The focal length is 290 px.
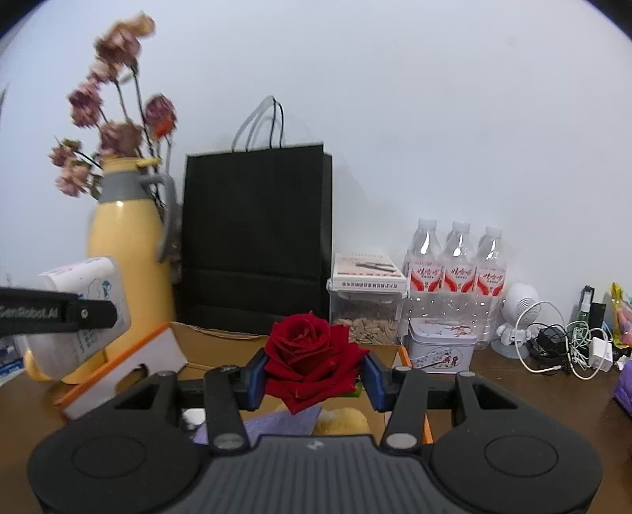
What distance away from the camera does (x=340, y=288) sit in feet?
1.249

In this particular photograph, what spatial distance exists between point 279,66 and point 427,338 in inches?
22.31

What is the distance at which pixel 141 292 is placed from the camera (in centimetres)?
36.8

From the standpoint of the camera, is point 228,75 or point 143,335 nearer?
point 143,335

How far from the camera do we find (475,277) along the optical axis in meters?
0.458

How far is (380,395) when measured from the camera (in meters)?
0.099

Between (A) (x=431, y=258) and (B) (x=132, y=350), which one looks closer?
(B) (x=132, y=350)

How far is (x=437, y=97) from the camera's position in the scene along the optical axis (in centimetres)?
42.8

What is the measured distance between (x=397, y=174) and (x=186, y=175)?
1.228ft

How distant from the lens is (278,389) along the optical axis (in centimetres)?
12.4

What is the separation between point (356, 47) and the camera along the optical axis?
426 mm

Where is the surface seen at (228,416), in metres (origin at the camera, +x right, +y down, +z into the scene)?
(-0.023, 0.034, 0.069)

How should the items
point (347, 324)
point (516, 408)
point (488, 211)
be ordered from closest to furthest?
point (516, 408)
point (347, 324)
point (488, 211)

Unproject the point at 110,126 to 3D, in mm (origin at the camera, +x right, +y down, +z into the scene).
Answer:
(-331, -254, 333)

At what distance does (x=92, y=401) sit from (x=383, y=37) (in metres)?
0.727

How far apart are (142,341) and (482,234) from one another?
57.8cm

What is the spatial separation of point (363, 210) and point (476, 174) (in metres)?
0.226

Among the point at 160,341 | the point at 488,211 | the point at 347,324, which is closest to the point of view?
the point at 160,341

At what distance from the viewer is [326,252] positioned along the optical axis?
1.478 feet

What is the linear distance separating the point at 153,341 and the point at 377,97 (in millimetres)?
545

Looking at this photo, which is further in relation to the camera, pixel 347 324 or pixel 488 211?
pixel 488 211

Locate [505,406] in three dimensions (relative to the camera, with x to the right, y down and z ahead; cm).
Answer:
(5.6, 3.6, 6.9)

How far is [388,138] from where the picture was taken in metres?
0.471
